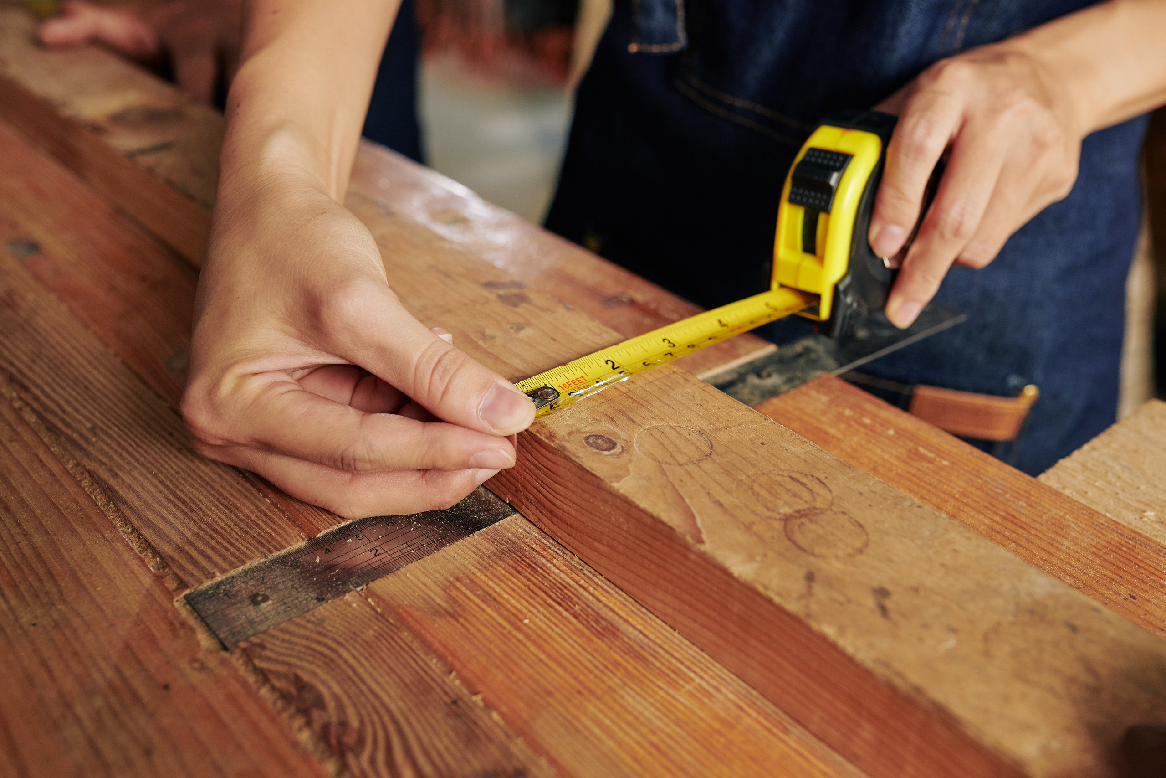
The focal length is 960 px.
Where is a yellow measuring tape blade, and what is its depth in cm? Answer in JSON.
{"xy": [662, 345], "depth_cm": 36.4}
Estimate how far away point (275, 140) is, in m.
0.374
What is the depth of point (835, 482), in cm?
29.9
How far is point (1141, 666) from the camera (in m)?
0.251
